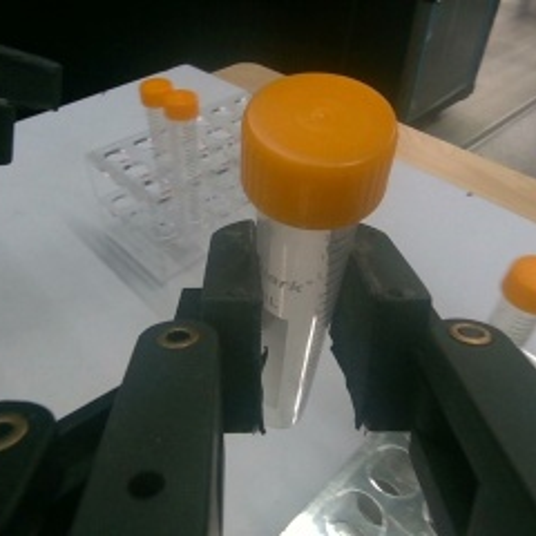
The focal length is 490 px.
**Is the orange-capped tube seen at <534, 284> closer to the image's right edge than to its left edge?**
yes

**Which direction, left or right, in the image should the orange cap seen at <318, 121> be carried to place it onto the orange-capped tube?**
right

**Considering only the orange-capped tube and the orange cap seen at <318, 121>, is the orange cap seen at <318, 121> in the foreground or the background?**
the foreground

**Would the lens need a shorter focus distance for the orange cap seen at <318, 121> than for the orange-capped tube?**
yes

